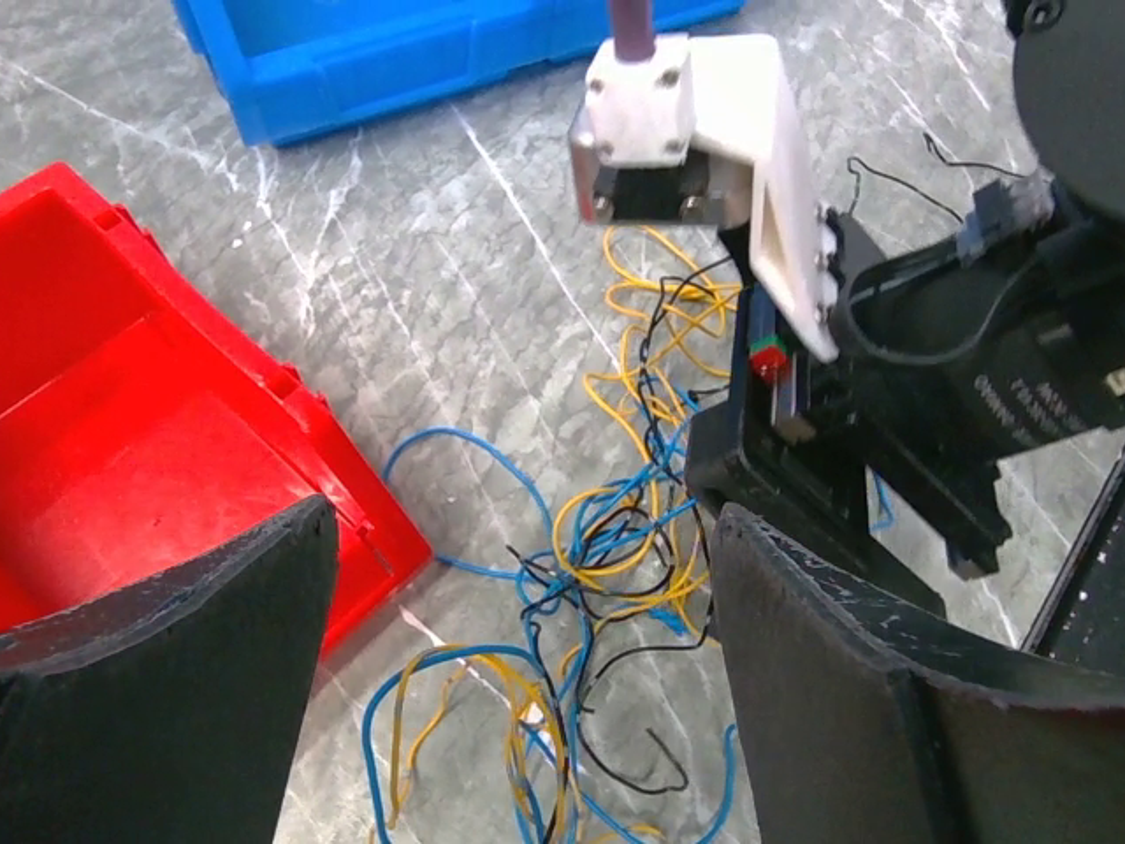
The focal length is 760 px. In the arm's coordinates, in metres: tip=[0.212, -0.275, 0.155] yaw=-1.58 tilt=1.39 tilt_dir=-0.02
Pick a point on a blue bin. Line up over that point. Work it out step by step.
Blue bin: at (322, 62)
Where the gripper would land: (506, 662)
Error right in the picture ~ -0.089 m
Error up in the picture ~ 0.230 m
Picture right, in the arm's axes = (cos(yaw), sin(yaw)) = (cos(-1.58), sin(-1.58)) = (-0.009, -1.000)
Picture up, in the arm's axes = (-sin(yaw), cos(yaw)) = (1.000, -0.009)
Move = error right * picture right + error up * picture up = -0.089 * (-0.009, -1.000) + 0.230 * (1.000, -0.009) = (0.231, 0.087) m
Target = tip + move = (0.212, -0.275) + (0.231, 0.087) = (0.443, -0.188) m
Length of the move = sqrt(0.231**2 + 0.087**2) = 0.247 m
Already lined up (within 0.02 m)? 0.247 >= 0.02, so no
